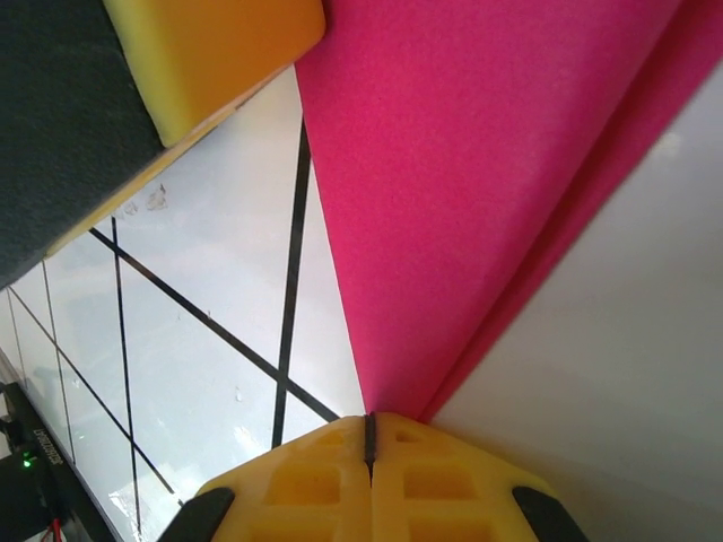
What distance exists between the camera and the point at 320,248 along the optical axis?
97mm

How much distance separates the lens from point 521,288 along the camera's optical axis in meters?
0.069

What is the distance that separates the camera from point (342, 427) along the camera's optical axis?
0.083 metres

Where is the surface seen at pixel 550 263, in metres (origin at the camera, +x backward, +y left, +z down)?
(-0.065, -0.028, -0.002)

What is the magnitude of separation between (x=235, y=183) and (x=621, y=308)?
0.089 meters

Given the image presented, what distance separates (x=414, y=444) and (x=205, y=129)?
64 mm

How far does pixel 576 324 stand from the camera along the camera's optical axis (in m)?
0.065

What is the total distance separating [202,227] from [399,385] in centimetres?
7.4

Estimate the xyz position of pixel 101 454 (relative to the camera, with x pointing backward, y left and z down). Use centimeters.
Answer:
(-25.9, 15.3, 10.5)

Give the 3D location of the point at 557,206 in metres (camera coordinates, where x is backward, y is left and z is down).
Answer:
(-0.063, -0.028, -0.010)

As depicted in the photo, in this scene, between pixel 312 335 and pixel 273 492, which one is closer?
pixel 273 492

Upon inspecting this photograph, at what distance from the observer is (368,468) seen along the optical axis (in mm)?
69

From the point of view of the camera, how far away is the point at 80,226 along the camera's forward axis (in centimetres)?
6.9

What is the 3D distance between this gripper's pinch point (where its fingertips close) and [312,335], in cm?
2.7

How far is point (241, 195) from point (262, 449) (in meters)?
0.075

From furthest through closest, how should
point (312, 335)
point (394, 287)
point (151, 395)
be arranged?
point (151, 395) > point (312, 335) > point (394, 287)

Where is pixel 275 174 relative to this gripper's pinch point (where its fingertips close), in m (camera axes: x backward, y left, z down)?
(-0.008, 0.021, -0.057)

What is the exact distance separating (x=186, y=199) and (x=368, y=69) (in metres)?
0.074

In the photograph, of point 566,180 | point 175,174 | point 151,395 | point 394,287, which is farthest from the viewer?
point 151,395

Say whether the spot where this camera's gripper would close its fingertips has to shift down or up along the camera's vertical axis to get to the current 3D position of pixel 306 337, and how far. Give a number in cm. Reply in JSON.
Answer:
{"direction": "up", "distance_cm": 2.0}

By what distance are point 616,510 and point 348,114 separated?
3.12 inches

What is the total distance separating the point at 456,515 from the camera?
0.189ft

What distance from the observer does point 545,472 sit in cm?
7.4

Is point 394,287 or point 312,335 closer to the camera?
point 394,287

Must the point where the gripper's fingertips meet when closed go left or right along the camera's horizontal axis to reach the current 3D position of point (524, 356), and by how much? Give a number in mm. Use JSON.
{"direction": "right", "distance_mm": 24}

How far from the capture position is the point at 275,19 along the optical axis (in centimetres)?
6.8
